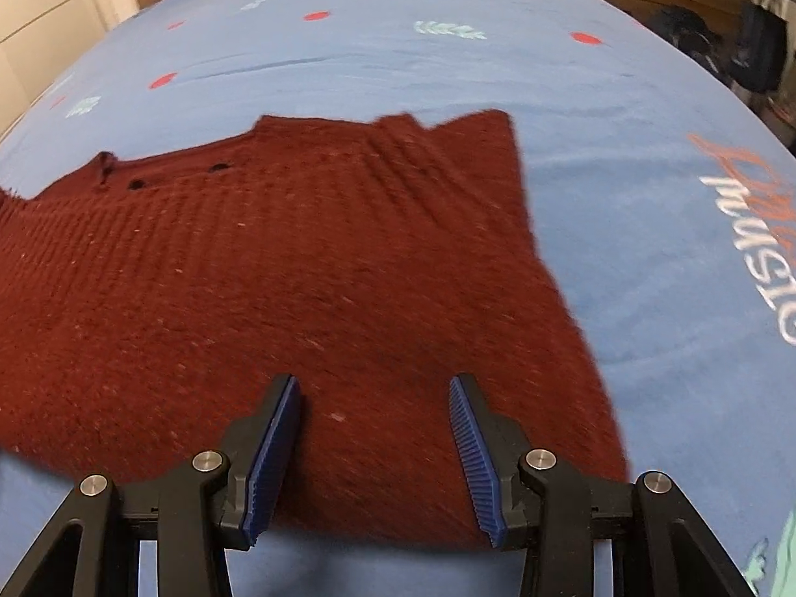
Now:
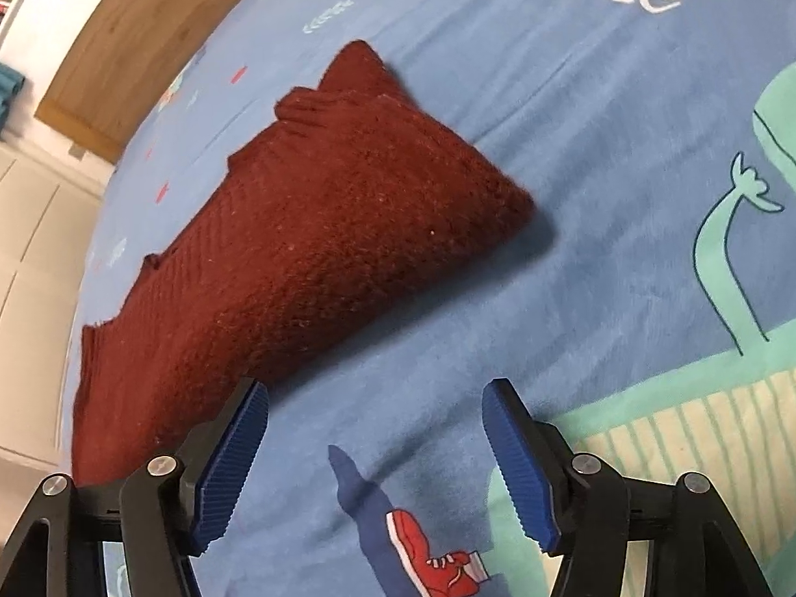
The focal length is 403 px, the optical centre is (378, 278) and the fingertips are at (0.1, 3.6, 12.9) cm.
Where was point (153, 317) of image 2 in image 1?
[69, 267]
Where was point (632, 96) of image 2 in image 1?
[732, 432]
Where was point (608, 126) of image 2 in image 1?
[701, 452]
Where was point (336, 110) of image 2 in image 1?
[454, 199]
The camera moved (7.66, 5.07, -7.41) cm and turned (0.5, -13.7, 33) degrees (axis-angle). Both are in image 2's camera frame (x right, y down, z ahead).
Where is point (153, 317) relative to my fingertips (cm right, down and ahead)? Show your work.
Match in image 1: (69, 267)
Lens distortion: too large to triangulate
Depth ≈ 30.3 cm
Right of the camera ≈ -19.2 cm
Down from the camera ≈ 3.4 cm
From the fingertips = (right, down, depth) − fingertips = (-19.2, 3.4, 30.3) − (0.1, 3.6, 12.9) = (-19.3, -0.2, 17.4) cm
Between the fingers? no
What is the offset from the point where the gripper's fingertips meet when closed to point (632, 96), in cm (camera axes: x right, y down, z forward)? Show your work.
Match in image 1: (732, 432)
Lens distortion: too large to triangulate
Depth ≈ 15.1 cm
Right of the camera ≈ 12.2 cm
Down from the camera ≈ -8.8 cm
From the fingertips = (right, down, depth) − fingertips = (12.2, -8.8, 15.1) − (0.1, 3.6, 12.9) = (12.1, -12.4, 2.2) cm
Between the fingers? no
